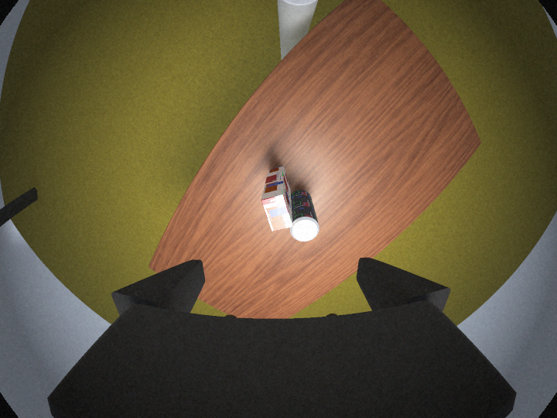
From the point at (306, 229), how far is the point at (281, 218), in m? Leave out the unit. 0.065
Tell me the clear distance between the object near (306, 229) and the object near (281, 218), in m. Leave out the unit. 0.008
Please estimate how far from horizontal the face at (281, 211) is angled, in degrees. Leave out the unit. 0
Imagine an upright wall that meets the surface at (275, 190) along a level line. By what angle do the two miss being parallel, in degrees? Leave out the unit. 0
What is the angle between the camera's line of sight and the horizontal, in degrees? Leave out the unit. 63
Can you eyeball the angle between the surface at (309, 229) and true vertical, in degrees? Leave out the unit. 90
